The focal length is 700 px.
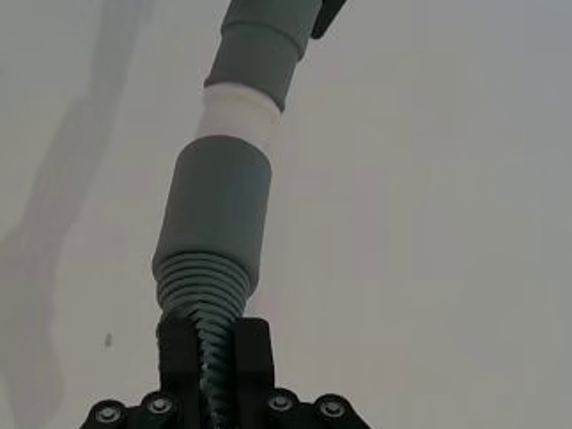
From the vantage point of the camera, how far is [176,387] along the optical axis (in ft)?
0.50

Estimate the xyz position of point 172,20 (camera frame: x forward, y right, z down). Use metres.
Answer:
(0.254, -0.042, -0.071)

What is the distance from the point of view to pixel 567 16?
43.3 centimetres

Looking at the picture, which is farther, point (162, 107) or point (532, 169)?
point (532, 169)

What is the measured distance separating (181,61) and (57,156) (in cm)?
6.7

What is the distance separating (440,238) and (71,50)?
10.14 inches

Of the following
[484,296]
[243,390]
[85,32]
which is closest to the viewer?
[243,390]

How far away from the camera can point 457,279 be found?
0.40 m

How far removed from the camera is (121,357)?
233mm

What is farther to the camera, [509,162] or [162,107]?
[509,162]

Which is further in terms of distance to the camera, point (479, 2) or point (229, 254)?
point (479, 2)

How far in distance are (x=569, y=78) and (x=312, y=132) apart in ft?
0.52

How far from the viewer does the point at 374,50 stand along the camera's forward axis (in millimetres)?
421

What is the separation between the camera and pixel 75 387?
0.22 m

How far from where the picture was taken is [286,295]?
1.171 feet

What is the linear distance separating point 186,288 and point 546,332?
0.28 metres

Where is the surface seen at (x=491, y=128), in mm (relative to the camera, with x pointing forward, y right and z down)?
(423, 116, -49)

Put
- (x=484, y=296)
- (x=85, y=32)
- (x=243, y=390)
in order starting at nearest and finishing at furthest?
(x=243, y=390)
(x=85, y=32)
(x=484, y=296)

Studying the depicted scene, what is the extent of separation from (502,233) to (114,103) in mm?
252

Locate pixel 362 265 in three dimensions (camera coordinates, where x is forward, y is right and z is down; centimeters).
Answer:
(41.3, 4.3, 3.0)

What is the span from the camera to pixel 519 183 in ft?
1.35

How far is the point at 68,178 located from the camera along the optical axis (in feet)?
0.71

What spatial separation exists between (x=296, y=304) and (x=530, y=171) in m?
0.16
